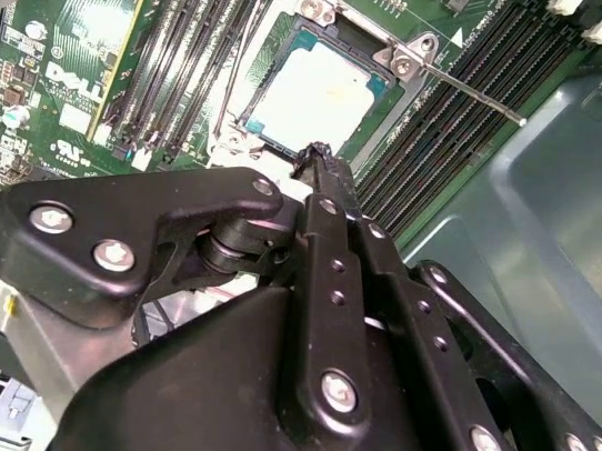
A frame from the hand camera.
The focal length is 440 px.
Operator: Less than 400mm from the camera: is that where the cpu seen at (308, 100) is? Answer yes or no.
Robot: Yes
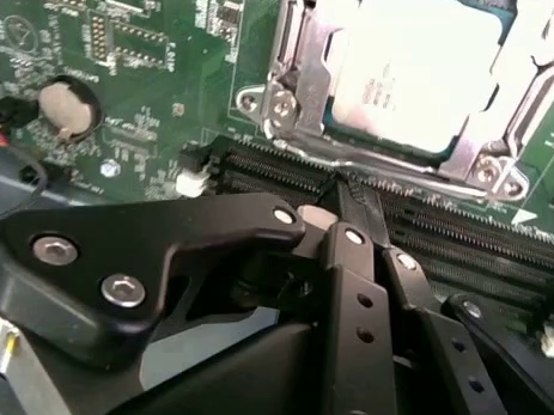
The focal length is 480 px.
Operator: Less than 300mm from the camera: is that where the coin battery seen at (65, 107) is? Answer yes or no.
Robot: Yes
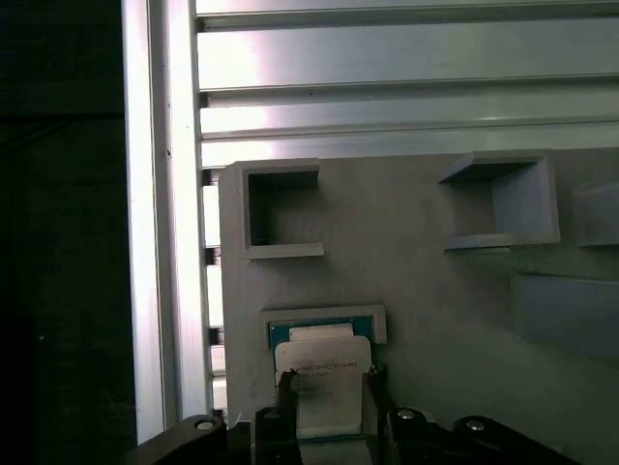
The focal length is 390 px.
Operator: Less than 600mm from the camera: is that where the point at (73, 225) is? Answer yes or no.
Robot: No
